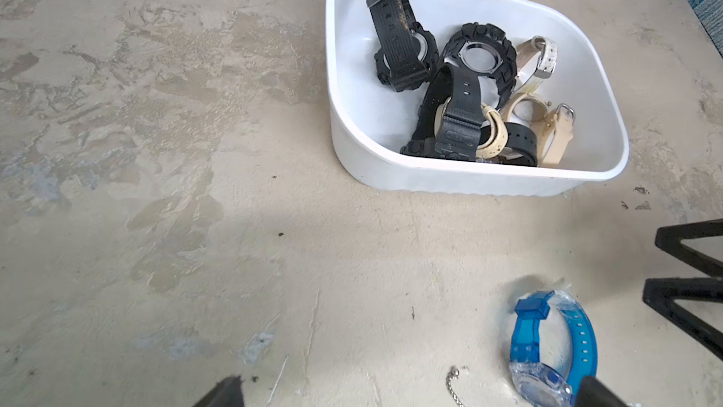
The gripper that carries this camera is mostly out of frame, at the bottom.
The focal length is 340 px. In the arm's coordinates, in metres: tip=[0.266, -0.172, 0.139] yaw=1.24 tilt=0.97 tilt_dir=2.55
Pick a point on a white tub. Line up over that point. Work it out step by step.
White tub: pixel (372, 112)
Spot straight below the gripper: (340, 382)
Error right in the picture ≈ 0.009 m
Error up in the picture ≈ 0.184 m
Picture right, in the arm's axes = (cos(yaw), sin(yaw)) = (cos(1.24), sin(1.24)) = (0.325, 0.946)
Picture up, in the arm's axes = (-sin(yaw), cos(yaw)) = (-0.946, 0.325)
Move = error right × picture right + error up × picture up = 0.009 × (0.325, 0.946) + 0.184 × (-0.946, 0.325) = (-0.171, 0.068) m
Goal = tip + move = (0.266, -0.172) + (-0.171, 0.068) = (0.095, -0.104) m
Distance to move = √((-0.171)² + 0.068²) = 0.184 m
Already lined up (within 0.02 m)? 0.184 ≥ 0.02, so no
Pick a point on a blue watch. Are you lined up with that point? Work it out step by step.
Blue watch: pixel (549, 389)
Spot straight below the gripper: (340, 382)
Error right in the picture ≈ 0.124 m
Error up in the picture ≈ -0.005 m
Picture right, in the arm's axes = (cos(yaw), sin(yaw)) = (cos(1.24), sin(1.24)) = (0.325, 0.946)
Picture up, in the arm's axes = (-sin(yaw), cos(yaw)) = (-0.946, 0.325)
Move = error right × picture right + error up × picture up = 0.124 × (0.325, 0.946) + (-0.005) × (-0.946, 0.325) = (0.045, 0.116) m
Goal = tip + move = (0.266, -0.172) + (0.045, 0.116) = (0.311, -0.056) m
Distance to move = √(0.045² + 0.116²) = 0.124 m
Lined up (within 0.02 m)? 0.124 ≥ 0.02, so no
